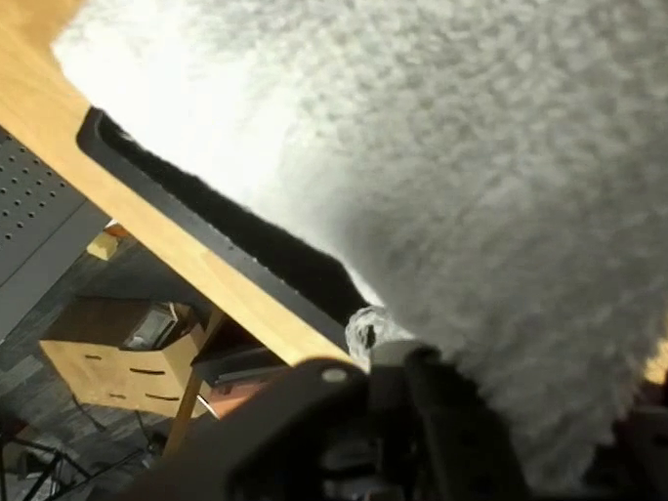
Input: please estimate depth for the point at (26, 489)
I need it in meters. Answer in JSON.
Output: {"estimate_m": 2.857}
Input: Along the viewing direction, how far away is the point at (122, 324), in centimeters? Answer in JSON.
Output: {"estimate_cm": 200.7}
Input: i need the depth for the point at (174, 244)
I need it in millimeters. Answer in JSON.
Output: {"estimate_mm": 453}
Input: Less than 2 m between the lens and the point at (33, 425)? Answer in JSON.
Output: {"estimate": false}
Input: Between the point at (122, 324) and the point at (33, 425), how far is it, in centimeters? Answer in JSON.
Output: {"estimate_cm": 116.4}
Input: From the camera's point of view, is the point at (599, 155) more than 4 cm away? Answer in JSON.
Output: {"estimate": true}
